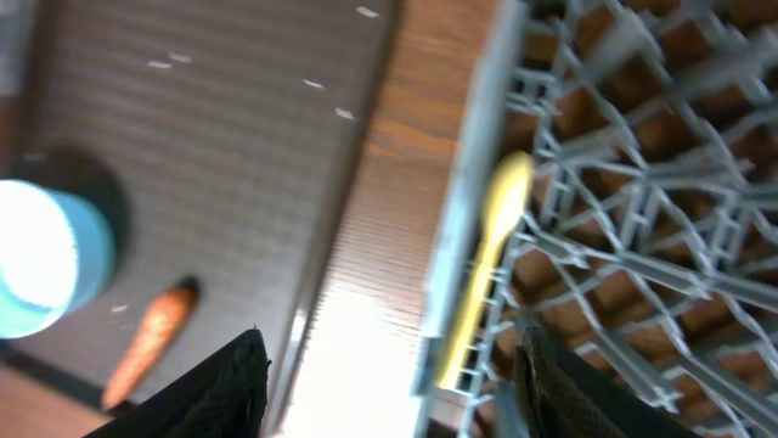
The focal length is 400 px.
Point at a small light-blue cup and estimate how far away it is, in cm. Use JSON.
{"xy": [57, 248], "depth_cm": 33.1}
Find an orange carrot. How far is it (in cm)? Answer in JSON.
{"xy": [168, 310], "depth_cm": 30.0}
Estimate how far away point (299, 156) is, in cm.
29.8
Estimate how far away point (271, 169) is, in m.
0.303
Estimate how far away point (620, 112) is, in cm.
24.7
